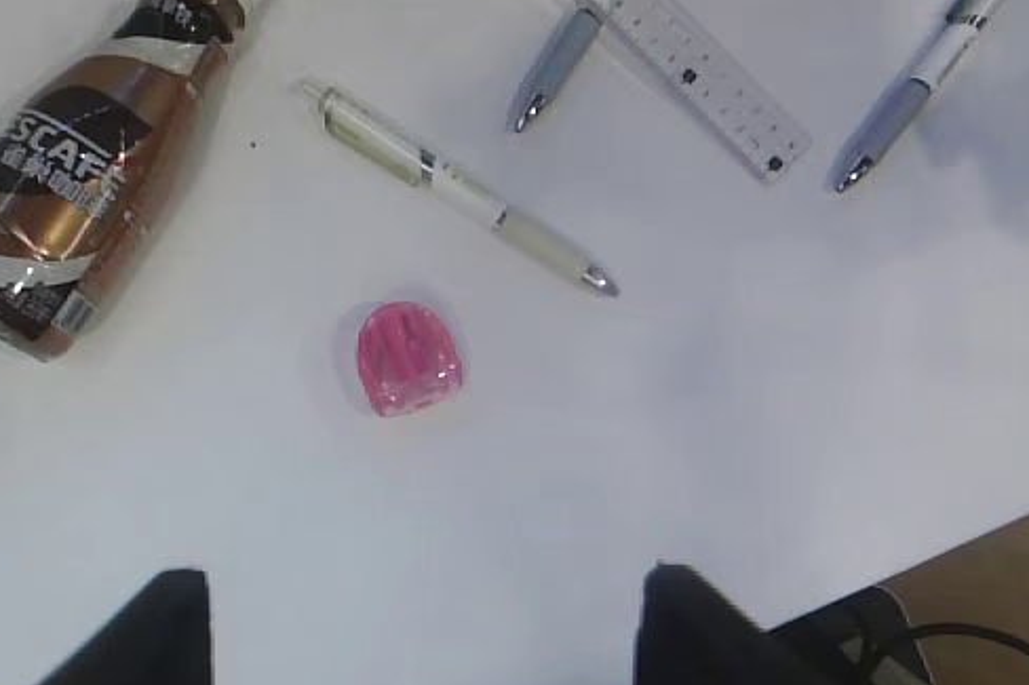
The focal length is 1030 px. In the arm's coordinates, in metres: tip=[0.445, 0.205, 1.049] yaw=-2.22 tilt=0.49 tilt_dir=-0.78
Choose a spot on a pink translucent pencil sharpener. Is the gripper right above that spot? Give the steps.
Pink translucent pencil sharpener: at (412, 372)
Going straight down, the gripper lands at: (364, 538)
Error right in the image: about 0.016 m
Error up in the image: about 0.063 m
Image right, in the arm's axes = (cos(yaw), sin(yaw)) = (cos(-2.22), sin(-2.22)) = (-0.605, -0.797)
Image up, in the arm's axes = (-sin(yaw), cos(yaw)) = (0.797, -0.605)
Move = error right * image right + error up * image up = 0.016 * (-0.605, -0.797) + 0.063 * (0.797, -0.605) = (0.041, -0.051) m
New position = tip + move = (0.445, 0.205) + (0.041, -0.051) = (0.486, 0.154) m
Distance to move = sqrt(0.041^2 + (-0.051)^2) = 0.065 m
Lined up (within 0.02 m)? 0.065 >= 0.02, so no
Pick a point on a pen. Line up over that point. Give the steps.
Pen: at (351, 119)
Going straight down, the gripper lands at: (364, 538)
Error right in the image: about -0.008 m
Error up in the image: about 0.162 m
Image right, in the arm's axes = (cos(yaw), sin(yaw)) = (cos(-2.22), sin(-2.22)) = (-0.605, -0.797)
Image up, in the arm's axes = (-sin(yaw), cos(yaw)) = (0.797, -0.605)
Move = error right * image right + error up * image up = -0.008 * (-0.605, -0.797) + 0.162 * (0.797, -0.605) = (0.134, -0.092) m
New position = tip + move = (0.445, 0.205) + (0.134, -0.092) = (0.579, 0.113) m
Distance to move = sqrt(0.134^2 + (-0.092)^2) = 0.163 m
Lined up already (within 0.02 m)? 0.163 >= 0.02, so no
